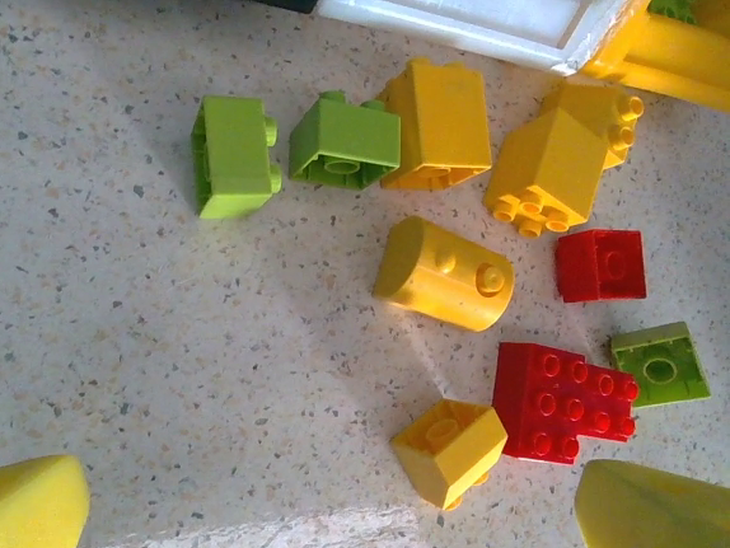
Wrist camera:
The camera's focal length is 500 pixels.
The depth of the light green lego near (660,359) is 226 millimeters.
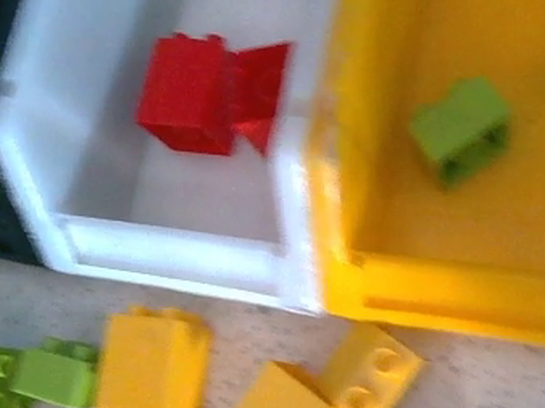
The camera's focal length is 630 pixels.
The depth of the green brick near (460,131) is 220 millimeters.
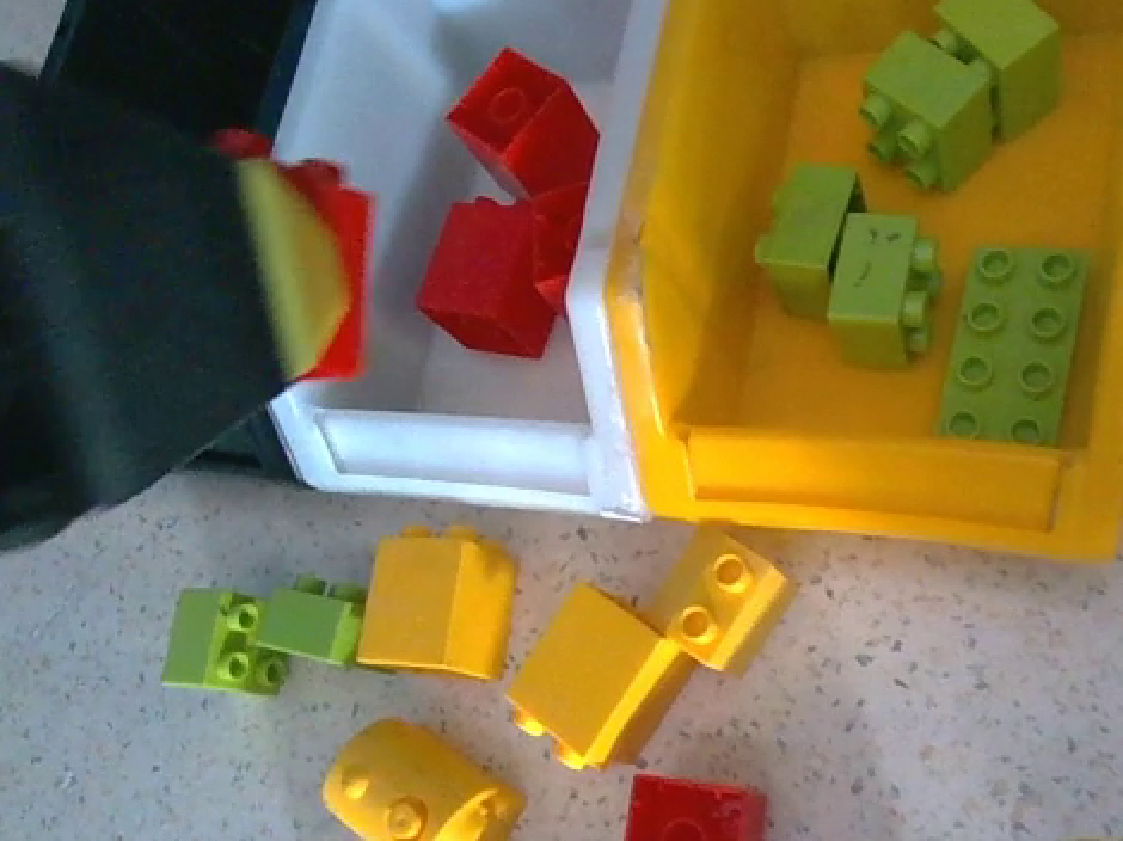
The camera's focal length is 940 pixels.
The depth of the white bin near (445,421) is 270 millimeters.
